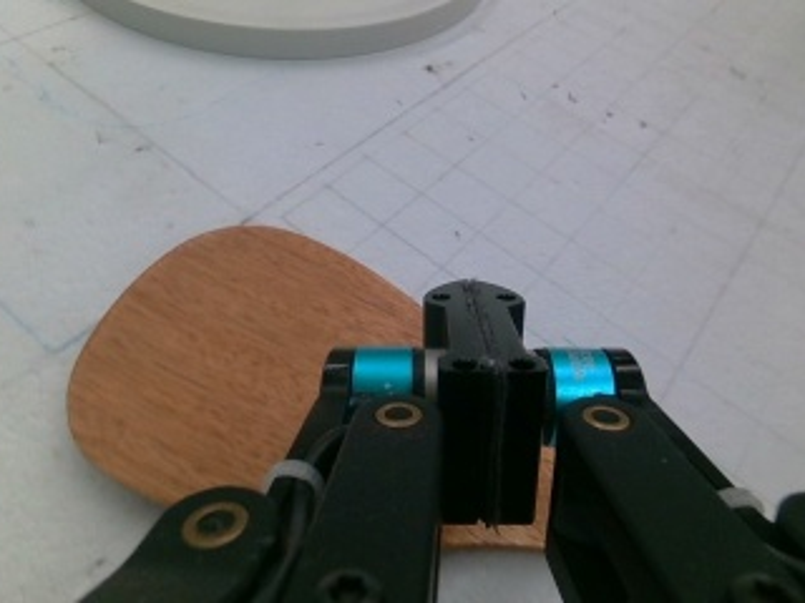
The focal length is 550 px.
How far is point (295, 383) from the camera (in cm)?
13.3
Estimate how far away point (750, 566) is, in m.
0.046
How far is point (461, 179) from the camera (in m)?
0.188
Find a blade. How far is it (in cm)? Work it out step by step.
Position in the image: (222, 365)
Endpoints: (102, 466), (341, 254)
Apparent span = √((341 − 102)² + (466 − 254)²) = 319 px
Actual span ≈ 7.8 cm
Depth = focal length × actual span / apparent span = 550 × 7.8 / 319 = 13.4 cm
